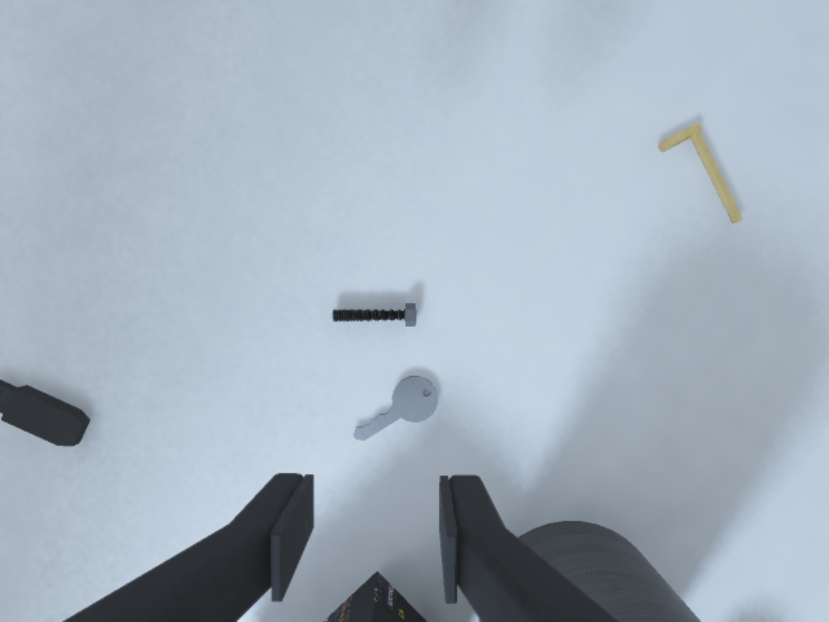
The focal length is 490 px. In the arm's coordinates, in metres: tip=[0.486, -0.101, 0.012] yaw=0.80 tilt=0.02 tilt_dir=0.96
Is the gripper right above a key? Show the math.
Key: at (403, 406)
Going straight down, the gripper lands at: (390, 401)
Offset right in the picture ≈ 0.006 m
Offset up in the picture ≈ -0.001 m
Picture right, in the arm's axes = (cos(yaw), sin(yaw)) = (cos(0.80), sin(0.80)) = (0.697, 0.717)
Picture up, in the arm's axes = (-sin(yaw), cos(yaw)) = (-0.717, 0.697)
Move = offset right * picture right + offset up * picture up = 0.006 * (0.697, 0.717) + (-0.001) * (-0.717, 0.697) = (0.005, 0.004) m
Goal = tip + move = (0.486, -0.101) + (0.005, 0.004) = (0.491, -0.097) m
Distance to move = sqrt(0.005^2 + 0.004^2) = 0.006 m
Lined up (within 0.02 m)? 0.006 < 0.02, so yes
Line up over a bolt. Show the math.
Bolt: at (377, 315)
Going straight down, the gripper lands at: (390, 401)
Offset right in the picture ≈ -0.006 m
Offset up in the picture ≈ 0.040 m
Picture right, in the arm's axes = (cos(yaw), sin(yaw)) = (cos(0.80), sin(0.80)) = (0.697, 0.717)
Picture up, in the arm's axes = (-sin(yaw), cos(yaw)) = (-0.717, 0.697)
Move = offset right * picture right + offset up * picture up = -0.006 * (0.697, 0.717) + 0.040 * (-0.717, 0.697) = (-0.033, 0.024) m
Goal = tip + move = (0.486, -0.101) + (-0.033, 0.024) = (0.453, -0.077) m
Distance to move = sqrt((-0.033)^2 + 0.024^2) = 0.041 m
Lined up before moving (within 0.02 m)? 0.041 >= 0.02, so no
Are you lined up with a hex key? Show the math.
Hex key: at (707, 163)
Going straight down, the gripper lands at: (390, 401)
Offset right in the picture ≈ 0.144 m
Offset up in the picture ≈ 0.110 m
Picture right, in the arm's axes = (cos(yaw), sin(yaw)) = (cos(0.80), sin(0.80)) = (0.697, 0.717)
Picture up, in the arm's axes = (-sin(yaw), cos(yaw)) = (-0.717, 0.697)
Move = offset right * picture right + offset up * picture up = 0.144 * (0.697, 0.717) + 0.110 * (-0.717, 0.697) = (0.021, 0.180) m
Goal = tip + move = (0.486, -0.101) + (0.021, 0.180) = (0.507, 0.079) m
Distance to move = sqrt(0.021^2 + 0.180^2) = 0.181 m
Lined up (within 0.02 m)? 0.181 >= 0.02, so no
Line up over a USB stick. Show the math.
USB stick: at (42, 415)
Going straight down, the gripper lands at: (390, 401)
Offset right in the picture ≈ -0.157 m
Offset up in the picture ≈ -0.005 m
Picture right, in the arm's axes = (cos(yaw), sin(yaw)) = (cos(0.80), sin(0.80)) = (0.697, 0.717)
Picture up, in the arm's axes = (-sin(yaw), cos(yaw)) = (-0.717, 0.697)
Move = offset right * picture right + offset up * picture up = -0.157 * (0.697, 0.717) + (-0.005) * (-0.717, 0.697) = (-0.106, -0.116) m
Goal = tip + move = (0.486, -0.101) + (-0.106, -0.116) = (0.380, -0.217) m
Distance to move = sqrt((-0.106)^2 + (-0.116)^2) = 0.157 m
Lined up before moving (within 0.02 m)? 0.157 >= 0.02, so no
